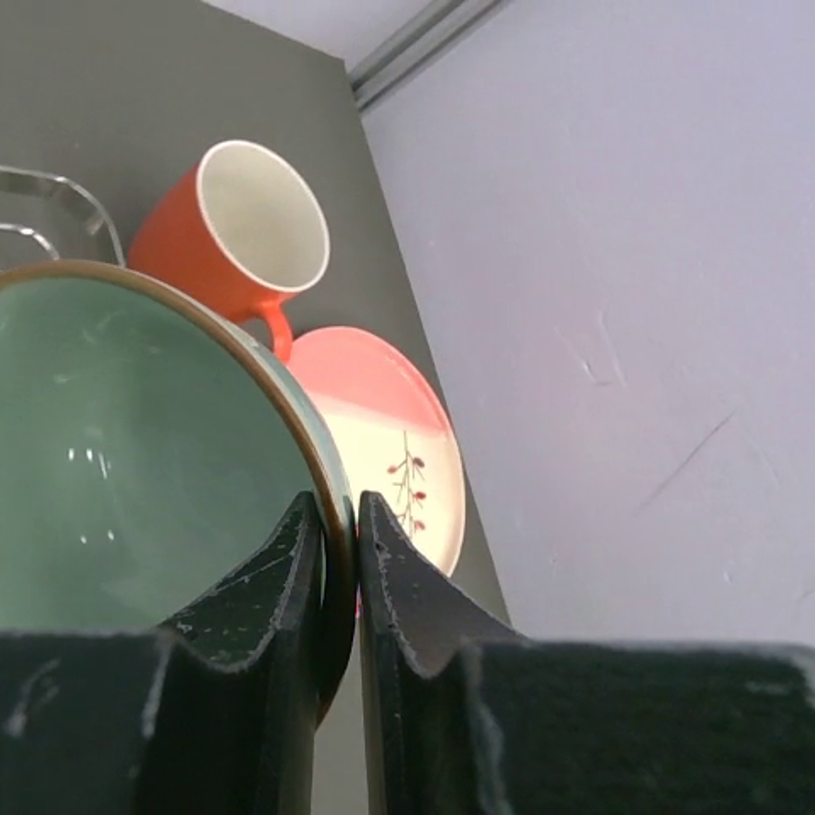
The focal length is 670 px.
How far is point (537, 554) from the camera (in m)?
0.58
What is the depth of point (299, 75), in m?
0.56
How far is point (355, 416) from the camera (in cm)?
48.4
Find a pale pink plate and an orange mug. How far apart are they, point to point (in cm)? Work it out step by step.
Pale pink plate: pixel (386, 416), depth ~ 50.8 cm
Orange mug: pixel (262, 204), depth ~ 37.3 cm
Gap across the image ~ 14.1 cm
Depth gap = 50.8 - 37.3 = 13.5 cm
Total distance = sqrt(gap across the image**2 + depth gap**2) = sqrt(14.1**2 + 13.5**2) = 19.5 cm
